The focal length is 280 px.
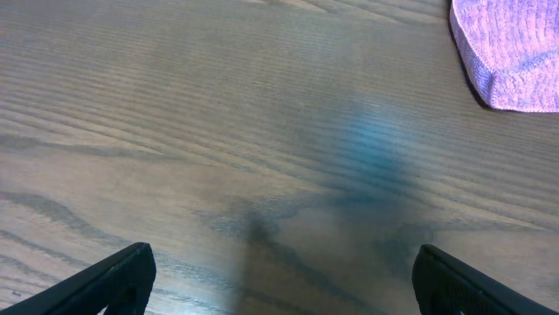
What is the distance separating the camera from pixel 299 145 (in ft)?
0.706

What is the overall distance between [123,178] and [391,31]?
0.866ft

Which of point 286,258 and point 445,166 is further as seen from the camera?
point 445,166

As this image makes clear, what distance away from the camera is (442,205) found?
19.4cm

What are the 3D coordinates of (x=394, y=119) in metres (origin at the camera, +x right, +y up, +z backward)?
(0.089, 0.031, -0.224)

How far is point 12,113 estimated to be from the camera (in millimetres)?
232

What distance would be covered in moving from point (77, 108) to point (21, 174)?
63 mm

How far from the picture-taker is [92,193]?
201 millimetres

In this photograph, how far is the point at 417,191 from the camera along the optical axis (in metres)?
0.199

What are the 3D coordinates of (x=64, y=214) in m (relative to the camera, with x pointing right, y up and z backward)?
(-0.151, -0.039, -0.195)

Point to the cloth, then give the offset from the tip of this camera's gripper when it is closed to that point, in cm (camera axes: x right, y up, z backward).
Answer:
(515, 52), offset (19.8, 12.2, -14.2)

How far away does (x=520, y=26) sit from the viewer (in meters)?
0.249

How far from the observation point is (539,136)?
0.216 meters

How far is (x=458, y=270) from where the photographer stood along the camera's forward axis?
7.3 centimetres

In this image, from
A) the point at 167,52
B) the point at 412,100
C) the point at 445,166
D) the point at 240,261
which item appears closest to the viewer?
the point at 240,261

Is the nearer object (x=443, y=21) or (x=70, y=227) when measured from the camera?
(x=70, y=227)

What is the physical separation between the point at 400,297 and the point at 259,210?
0.102 metres

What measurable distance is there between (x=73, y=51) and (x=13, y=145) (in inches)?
3.94
